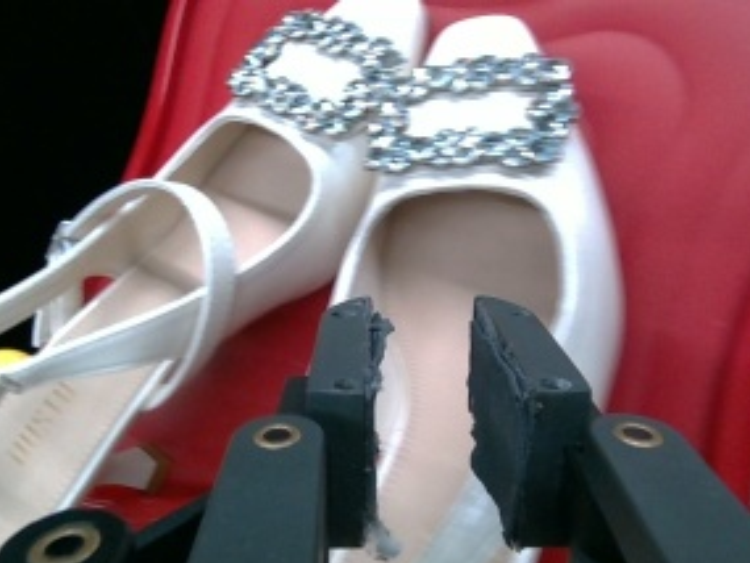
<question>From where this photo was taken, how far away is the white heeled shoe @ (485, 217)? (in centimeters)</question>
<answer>Approximately 18.5 centimeters</answer>
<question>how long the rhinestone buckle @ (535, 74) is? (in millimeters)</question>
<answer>Approximately 60 millimeters</answer>
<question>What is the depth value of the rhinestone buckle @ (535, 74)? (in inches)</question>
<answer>Approximately 6.8 inches</answer>
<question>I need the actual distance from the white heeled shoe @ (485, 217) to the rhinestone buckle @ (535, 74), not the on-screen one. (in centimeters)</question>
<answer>Approximately 4.5 centimeters</answer>
